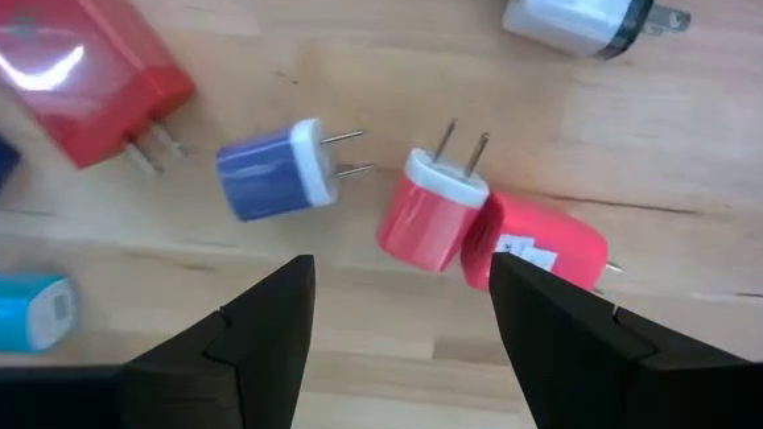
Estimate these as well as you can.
- If the robot picked up the small red plug near column 432, row 213, would it need to carry it left or right to reach the white-and-black charger near column 572, row 4?
- Right.
- Of the blue-and-white plug near column 272, row 169 and the larger red charger near column 62, row 70, which one is closer to the gripper's fingertips?
- The blue-and-white plug.
- Which vertical direction, in this photo, should the gripper move to close the distance between itself and the white-and-black charger near column 572, row 4?
- Up.
- On the screen, to get to the small red plug near column 432, row 213, which vertical direction does the white-and-black charger near column 572, row 4 need to take?
- Down.
